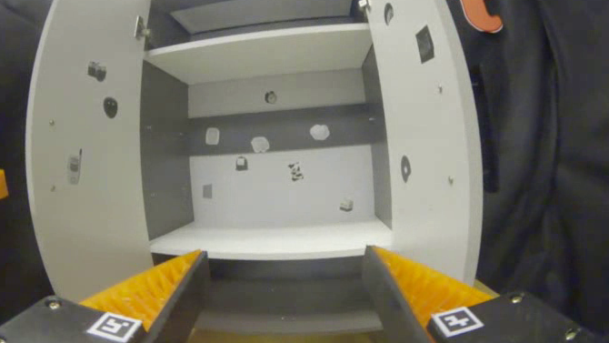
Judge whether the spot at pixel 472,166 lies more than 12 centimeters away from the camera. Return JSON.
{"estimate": true}
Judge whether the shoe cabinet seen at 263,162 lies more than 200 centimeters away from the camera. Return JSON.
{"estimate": false}
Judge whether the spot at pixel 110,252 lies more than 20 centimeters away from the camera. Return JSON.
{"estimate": true}
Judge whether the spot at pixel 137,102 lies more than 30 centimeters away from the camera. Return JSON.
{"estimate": true}
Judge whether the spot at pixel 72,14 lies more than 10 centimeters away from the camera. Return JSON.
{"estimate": true}
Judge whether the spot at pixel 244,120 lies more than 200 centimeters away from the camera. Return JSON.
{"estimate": false}
